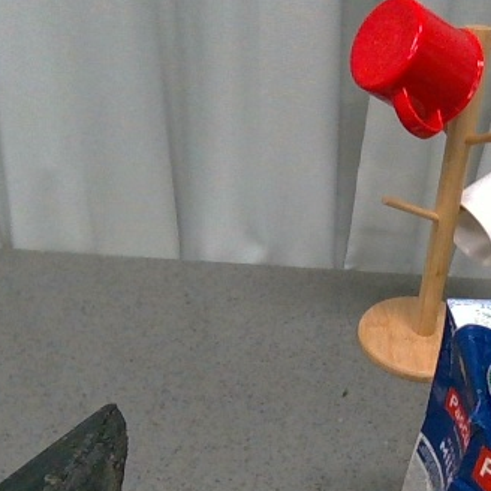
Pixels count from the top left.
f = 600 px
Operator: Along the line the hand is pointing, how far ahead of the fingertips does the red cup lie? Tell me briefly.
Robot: 34 centimeters ahead.
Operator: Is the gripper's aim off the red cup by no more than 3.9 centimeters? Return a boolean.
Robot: false
